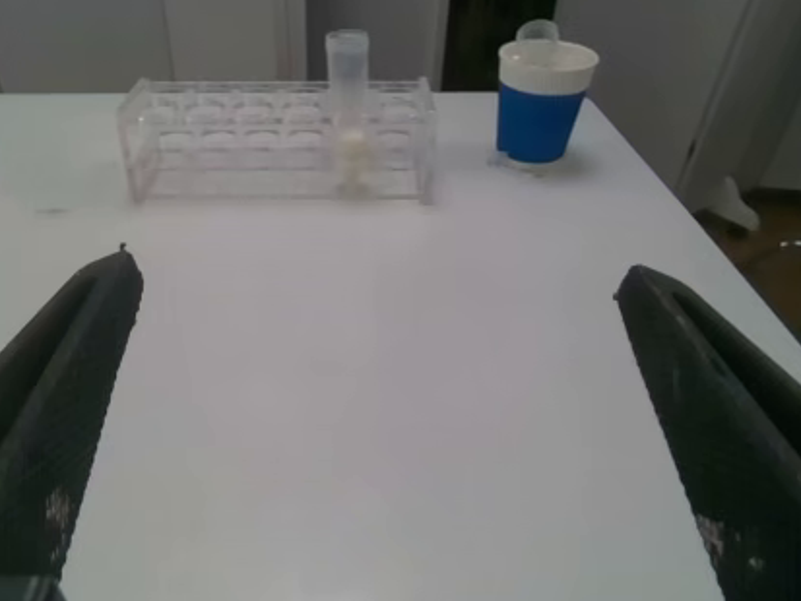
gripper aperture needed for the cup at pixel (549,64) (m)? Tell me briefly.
I'd say 0.07 m.

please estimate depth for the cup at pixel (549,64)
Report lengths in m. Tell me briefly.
I'd say 0.51 m.

